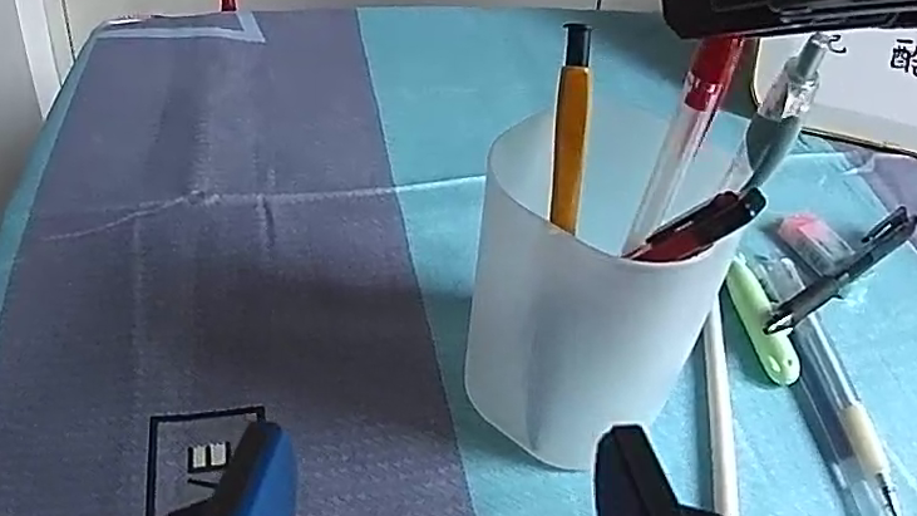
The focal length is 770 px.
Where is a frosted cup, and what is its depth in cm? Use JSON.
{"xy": [580, 338], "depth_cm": 20.1}
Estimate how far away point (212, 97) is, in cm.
38.6
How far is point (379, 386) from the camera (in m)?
0.260
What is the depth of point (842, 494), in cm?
23.6
